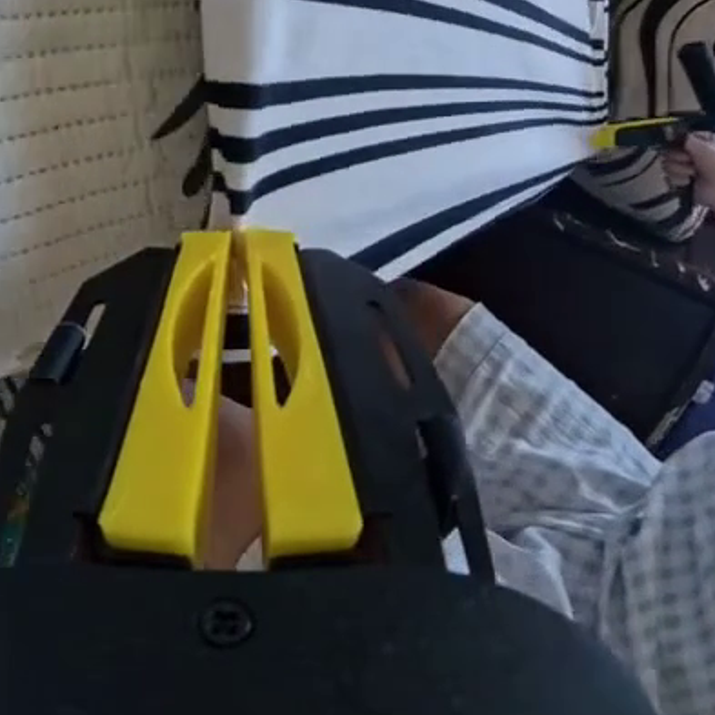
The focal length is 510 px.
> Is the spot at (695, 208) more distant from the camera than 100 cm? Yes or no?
no
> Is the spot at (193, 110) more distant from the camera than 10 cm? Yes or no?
yes
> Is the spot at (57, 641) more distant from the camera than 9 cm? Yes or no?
no
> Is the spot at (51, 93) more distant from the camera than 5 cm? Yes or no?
yes
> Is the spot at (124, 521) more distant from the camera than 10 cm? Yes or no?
no
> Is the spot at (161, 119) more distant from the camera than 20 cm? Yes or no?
no
